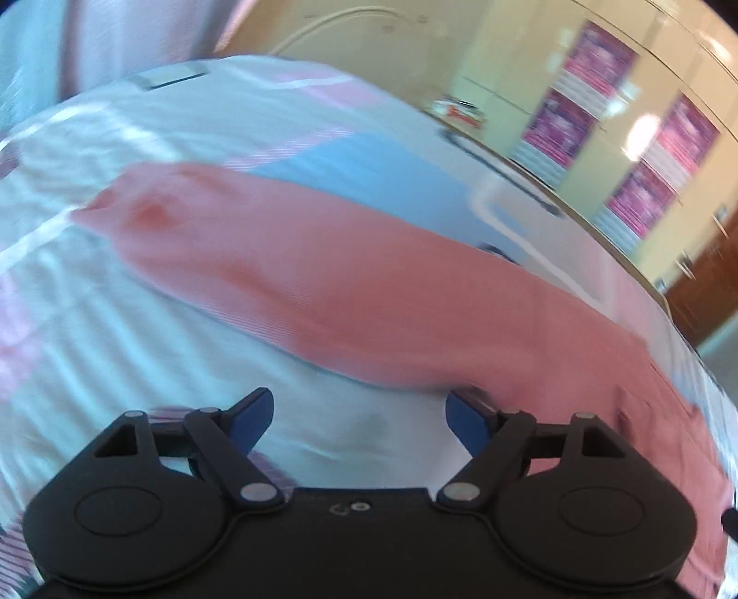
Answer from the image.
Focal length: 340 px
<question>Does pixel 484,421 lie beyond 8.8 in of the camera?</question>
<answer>No</answer>
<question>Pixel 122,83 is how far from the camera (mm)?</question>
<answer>307 mm</answer>
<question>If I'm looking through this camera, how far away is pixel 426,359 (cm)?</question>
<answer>21.5 cm</answer>
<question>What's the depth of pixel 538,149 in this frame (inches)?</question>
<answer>78.4 in</answer>
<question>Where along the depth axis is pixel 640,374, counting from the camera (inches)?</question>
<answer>11.9 in</answer>
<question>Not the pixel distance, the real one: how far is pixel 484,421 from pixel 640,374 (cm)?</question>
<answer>35.7 cm</answer>
